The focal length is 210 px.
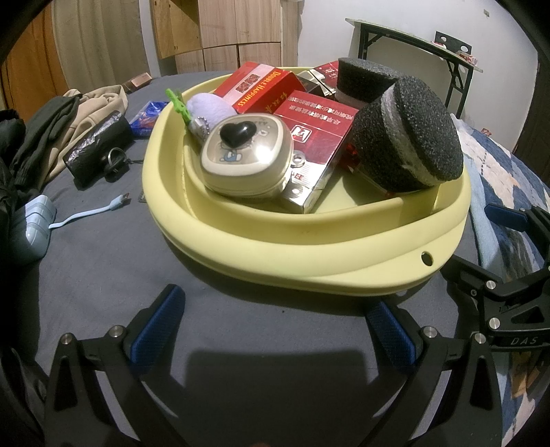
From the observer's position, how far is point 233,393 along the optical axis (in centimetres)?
7.3

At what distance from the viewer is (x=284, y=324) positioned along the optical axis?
0.093 meters

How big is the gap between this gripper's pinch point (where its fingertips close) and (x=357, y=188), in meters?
0.085

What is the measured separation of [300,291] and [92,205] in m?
0.190

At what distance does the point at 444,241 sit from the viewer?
6.8 cm

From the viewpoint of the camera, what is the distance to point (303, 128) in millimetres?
122

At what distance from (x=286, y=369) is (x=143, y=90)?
47.3cm

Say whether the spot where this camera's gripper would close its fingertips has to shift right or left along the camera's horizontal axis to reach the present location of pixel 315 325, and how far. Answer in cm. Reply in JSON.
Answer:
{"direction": "right", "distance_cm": 2.1}

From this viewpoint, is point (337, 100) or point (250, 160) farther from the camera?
point (337, 100)

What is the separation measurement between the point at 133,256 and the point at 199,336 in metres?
0.067

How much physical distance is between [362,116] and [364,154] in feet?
0.074

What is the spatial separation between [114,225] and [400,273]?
0.583ft

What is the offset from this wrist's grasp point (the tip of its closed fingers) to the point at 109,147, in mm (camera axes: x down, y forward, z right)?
(-117, 25, -165)

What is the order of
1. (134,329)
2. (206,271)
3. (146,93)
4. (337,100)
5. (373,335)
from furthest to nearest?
1. (146,93)
2. (337,100)
3. (206,271)
4. (373,335)
5. (134,329)

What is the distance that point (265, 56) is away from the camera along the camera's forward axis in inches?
46.66

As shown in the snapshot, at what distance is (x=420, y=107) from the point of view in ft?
0.219

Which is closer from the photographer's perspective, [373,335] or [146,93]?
[373,335]

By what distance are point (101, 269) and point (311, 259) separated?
0.444ft

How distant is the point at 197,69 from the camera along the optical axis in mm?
1375

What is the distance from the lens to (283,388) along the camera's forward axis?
0.246 ft

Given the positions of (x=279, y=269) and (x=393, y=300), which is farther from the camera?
(x=393, y=300)

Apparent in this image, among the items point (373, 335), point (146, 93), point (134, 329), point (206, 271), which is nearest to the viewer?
point (134, 329)

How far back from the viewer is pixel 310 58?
1.394 metres

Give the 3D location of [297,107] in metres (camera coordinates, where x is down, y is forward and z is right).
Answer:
(-0.084, 0.129, 0.018)

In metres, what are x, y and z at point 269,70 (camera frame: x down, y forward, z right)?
(-0.141, 0.149, -0.002)

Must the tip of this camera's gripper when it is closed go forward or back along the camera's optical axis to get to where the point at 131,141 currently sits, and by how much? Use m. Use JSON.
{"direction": "forward", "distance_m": 0.055}

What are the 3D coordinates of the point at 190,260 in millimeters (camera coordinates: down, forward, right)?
(18, 112, -46)
